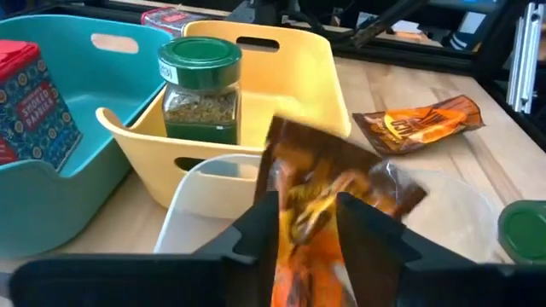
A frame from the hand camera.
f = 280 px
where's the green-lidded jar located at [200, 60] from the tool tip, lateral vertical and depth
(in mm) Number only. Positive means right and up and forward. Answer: [-49, 53, 54]
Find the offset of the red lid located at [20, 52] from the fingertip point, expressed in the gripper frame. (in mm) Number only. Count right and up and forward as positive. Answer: [-180, 58, 97]
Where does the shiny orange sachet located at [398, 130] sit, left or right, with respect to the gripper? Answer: right
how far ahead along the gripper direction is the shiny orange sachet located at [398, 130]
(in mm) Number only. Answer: 191
